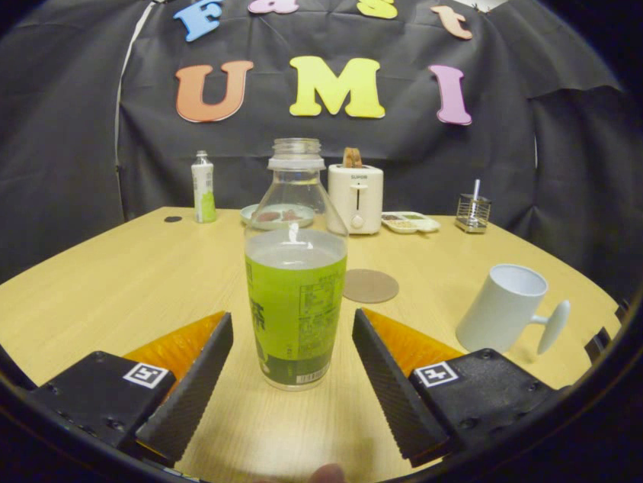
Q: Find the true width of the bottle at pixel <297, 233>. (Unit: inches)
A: 2.0 inches
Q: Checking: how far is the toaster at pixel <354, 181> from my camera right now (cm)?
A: 50.1 centimetres
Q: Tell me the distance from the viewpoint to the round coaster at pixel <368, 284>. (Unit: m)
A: 0.319 metres
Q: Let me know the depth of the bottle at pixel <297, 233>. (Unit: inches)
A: 4.8 inches
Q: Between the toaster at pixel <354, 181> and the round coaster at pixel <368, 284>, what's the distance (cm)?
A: 26.6 centimetres
